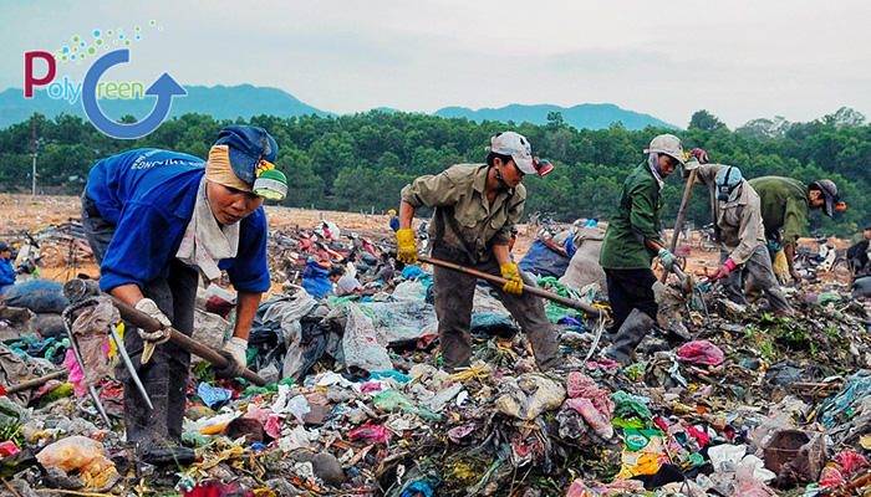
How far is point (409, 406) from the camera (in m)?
3.898
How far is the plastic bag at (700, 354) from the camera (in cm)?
534.8
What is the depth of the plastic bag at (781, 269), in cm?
740.2
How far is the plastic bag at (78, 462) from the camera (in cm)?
260.9
